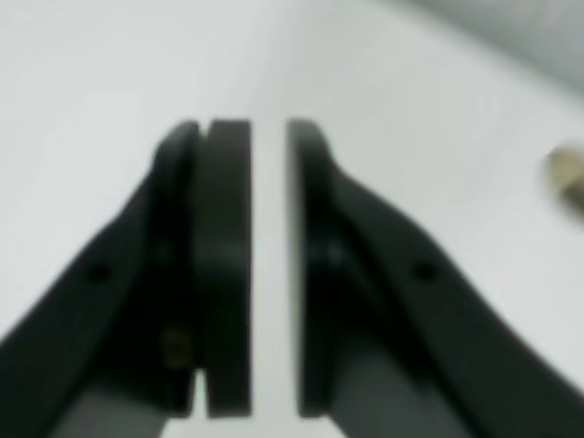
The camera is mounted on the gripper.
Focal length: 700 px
The surface at column 130, row 91 has a depth from the camera of 0.444 m.
The surface at column 96, row 188 has a depth from the camera of 0.412 m.
The surface at column 268, row 110 has a depth from the camera of 0.479 m.
